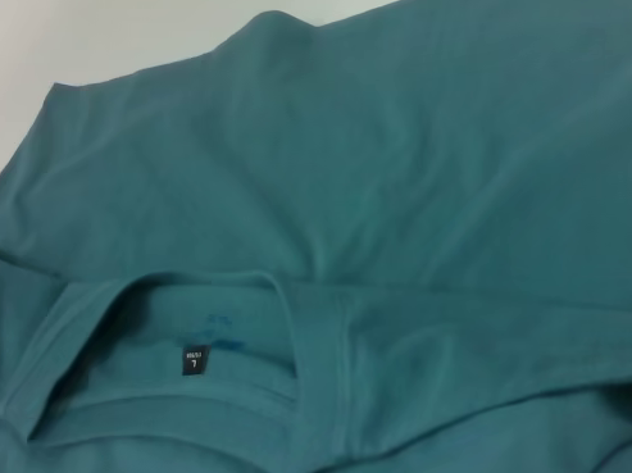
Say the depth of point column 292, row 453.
Point column 292, row 453 appears at a camera distance of 31.9 centimeters.
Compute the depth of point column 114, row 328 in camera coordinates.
The depth of point column 114, row 328 is 42.2 centimeters.
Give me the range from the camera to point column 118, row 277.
The depth at point column 118, row 277 is 45.3 centimeters.
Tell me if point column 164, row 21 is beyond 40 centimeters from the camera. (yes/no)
Yes
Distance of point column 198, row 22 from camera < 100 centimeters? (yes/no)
Yes
